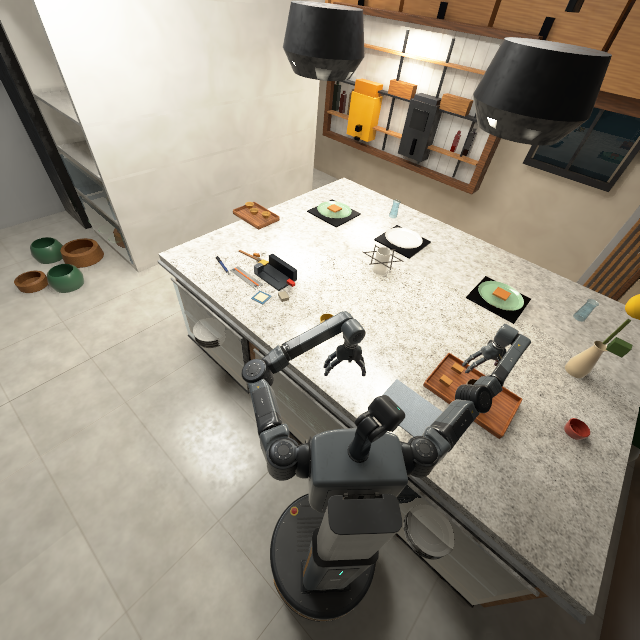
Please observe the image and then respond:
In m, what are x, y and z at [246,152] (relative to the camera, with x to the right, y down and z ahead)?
(-0.861, -1.961, 3.921)

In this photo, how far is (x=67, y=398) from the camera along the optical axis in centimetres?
261.9

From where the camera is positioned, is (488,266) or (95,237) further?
(95,237)

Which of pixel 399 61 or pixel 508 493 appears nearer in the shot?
pixel 508 493

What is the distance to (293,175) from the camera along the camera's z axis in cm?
469.7

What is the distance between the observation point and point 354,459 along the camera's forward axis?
40.55 inches

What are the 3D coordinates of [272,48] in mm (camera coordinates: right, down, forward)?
(-494, -2824, 3483)

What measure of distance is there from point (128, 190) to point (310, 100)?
2515 mm

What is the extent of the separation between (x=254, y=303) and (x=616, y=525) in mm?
2920

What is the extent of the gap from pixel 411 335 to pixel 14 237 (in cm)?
469.3

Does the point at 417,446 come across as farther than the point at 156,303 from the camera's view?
No

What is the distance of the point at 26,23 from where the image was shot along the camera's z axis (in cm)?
282.1

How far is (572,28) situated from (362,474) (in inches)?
163.23

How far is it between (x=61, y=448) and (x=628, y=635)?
11.680 ft

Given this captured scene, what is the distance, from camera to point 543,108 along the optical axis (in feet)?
3.83

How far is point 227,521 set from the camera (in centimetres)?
213.6

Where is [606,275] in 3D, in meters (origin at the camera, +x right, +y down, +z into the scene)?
(3.286, -0.510, 3.840)

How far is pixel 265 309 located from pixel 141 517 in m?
1.52

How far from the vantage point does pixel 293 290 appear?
233.8 centimetres

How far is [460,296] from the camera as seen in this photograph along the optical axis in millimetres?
2448

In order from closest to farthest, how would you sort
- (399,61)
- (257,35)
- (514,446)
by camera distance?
1. (514,446)
2. (257,35)
3. (399,61)

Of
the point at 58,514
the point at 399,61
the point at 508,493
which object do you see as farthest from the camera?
the point at 399,61

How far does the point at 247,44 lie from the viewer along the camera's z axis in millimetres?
3272
